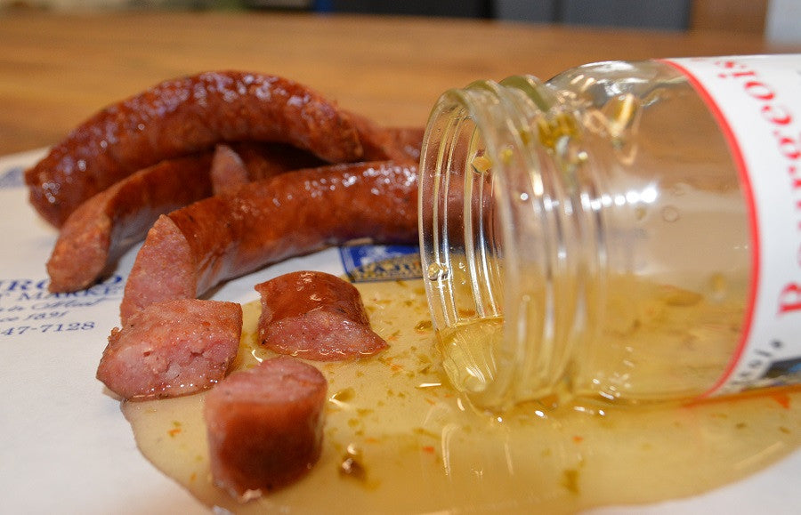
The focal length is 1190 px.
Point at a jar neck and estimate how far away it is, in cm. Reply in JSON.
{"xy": [507, 239], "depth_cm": 25.8}
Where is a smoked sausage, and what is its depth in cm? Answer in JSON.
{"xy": [185, 132], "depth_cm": 36.4}
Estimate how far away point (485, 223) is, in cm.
32.2
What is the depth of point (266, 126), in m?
0.357
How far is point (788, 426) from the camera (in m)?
0.281
